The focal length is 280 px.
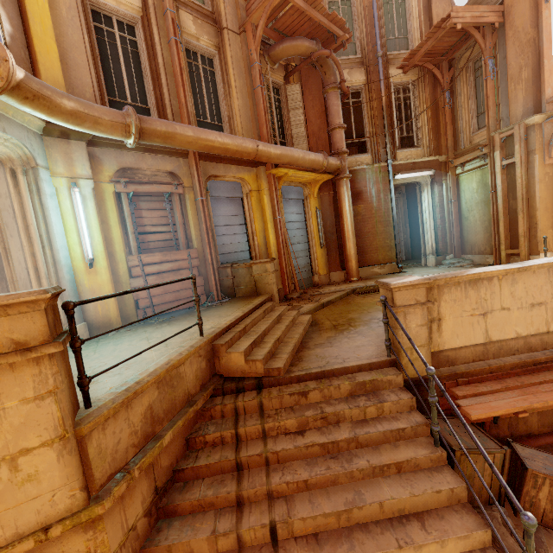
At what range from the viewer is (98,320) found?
561 centimetres

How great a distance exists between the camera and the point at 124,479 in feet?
8.41

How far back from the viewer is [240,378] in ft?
14.3

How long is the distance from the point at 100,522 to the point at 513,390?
5201 mm

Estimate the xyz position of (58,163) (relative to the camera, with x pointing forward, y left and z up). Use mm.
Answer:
(5219, 4118, 2128)

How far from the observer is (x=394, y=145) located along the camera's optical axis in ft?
37.7

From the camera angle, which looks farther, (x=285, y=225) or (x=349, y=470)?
(x=285, y=225)

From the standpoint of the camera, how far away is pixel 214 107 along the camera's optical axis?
27.8 feet

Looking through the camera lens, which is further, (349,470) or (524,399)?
(524,399)

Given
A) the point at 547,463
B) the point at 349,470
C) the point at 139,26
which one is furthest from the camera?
the point at 139,26

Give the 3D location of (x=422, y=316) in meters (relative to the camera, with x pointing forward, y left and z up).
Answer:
(4.15, -2.20, -0.60)

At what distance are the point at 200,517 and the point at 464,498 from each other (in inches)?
113

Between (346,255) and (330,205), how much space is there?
2.17 meters

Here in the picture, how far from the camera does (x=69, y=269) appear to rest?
528cm

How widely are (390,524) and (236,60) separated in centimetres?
1106

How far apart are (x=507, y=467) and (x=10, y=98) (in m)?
8.07

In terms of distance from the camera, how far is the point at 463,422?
2793 mm

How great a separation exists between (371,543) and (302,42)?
1209 centimetres

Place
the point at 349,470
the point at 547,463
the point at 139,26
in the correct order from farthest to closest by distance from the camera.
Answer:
the point at 139,26 → the point at 547,463 → the point at 349,470

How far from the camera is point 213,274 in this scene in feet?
24.9

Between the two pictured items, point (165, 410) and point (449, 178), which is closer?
point (165, 410)

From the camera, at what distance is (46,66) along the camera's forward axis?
205 inches

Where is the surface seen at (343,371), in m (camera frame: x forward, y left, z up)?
(4.24, -1.03, -1.45)
